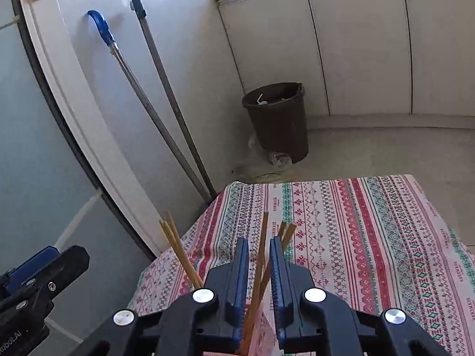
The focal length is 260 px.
width of the dark waste bin?
(a) 3.9 in
(b) 17.4 in
(c) 8.3 in
c
What's the length of the vector from the pink basket at pixel column 264, row 343 to the dark waste bin at pixel column 278, row 121?
(a) 31.8 in
(b) 17.6 in
(c) 9.7 in
(d) 57.5 in
a
